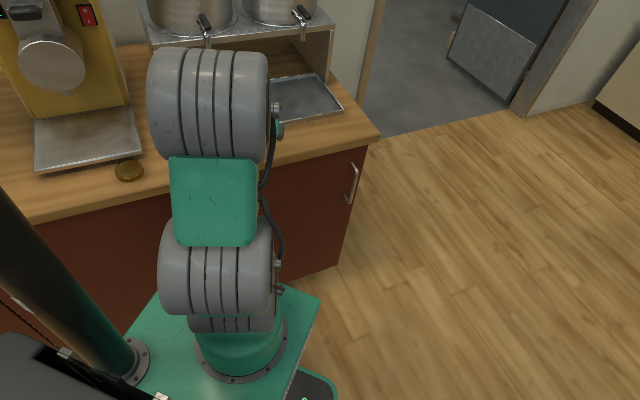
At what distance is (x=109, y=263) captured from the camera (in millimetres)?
1094

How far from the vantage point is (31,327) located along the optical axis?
1.161 metres

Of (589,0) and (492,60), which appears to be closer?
(589,0)

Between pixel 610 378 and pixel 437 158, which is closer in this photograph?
pixel 610 378

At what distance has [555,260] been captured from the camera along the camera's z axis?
2.028 meters

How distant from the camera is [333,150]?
1109 mm

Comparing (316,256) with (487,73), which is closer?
(316,256)

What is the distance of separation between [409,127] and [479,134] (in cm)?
50.2

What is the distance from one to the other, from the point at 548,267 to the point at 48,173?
2.186 meters

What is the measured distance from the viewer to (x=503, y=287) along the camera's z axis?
1888mm

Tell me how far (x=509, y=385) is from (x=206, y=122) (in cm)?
176.8

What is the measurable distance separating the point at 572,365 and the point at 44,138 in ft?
6.986

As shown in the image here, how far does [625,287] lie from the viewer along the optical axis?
1.961m

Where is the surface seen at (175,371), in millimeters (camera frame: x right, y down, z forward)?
(-237, 281, 622)

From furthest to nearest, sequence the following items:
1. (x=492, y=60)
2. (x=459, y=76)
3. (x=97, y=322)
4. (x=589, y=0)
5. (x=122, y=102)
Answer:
(x=459, y=76)
(x=492, y=60)
(x=589, y=0)
(x=122, y=102)
(x=97, y=322)

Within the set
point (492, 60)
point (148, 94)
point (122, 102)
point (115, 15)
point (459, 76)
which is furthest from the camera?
point (459, 76)

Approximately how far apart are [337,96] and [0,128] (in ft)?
3.108

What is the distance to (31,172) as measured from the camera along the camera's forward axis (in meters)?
0.920

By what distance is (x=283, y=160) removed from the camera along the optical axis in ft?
3.449

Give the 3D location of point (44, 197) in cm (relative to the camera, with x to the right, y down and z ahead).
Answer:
(-63.6, -0.6, 87.6)

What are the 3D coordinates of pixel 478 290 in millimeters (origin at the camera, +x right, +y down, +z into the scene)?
(778, 444, 1863)

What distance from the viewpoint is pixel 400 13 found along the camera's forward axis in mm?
3836

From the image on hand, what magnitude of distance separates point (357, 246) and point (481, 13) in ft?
6.905
